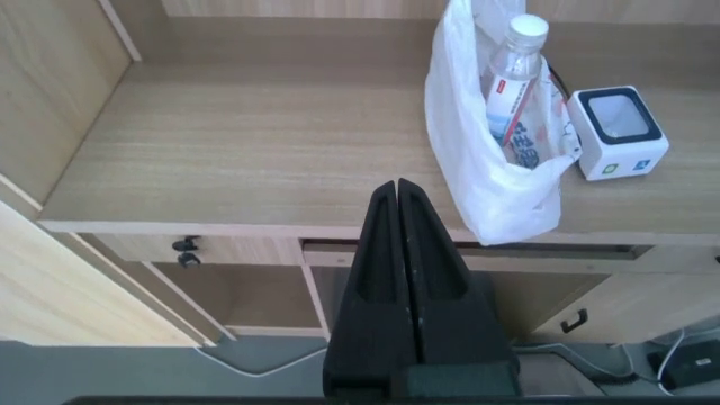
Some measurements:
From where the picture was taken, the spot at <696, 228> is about 18.3in away.
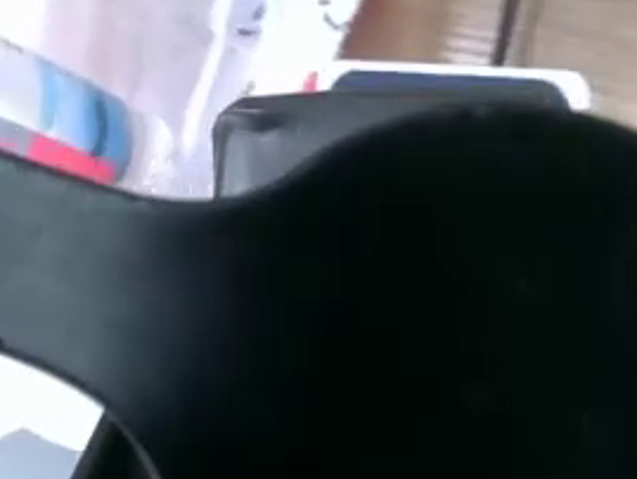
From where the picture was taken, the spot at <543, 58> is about 12.2in away.
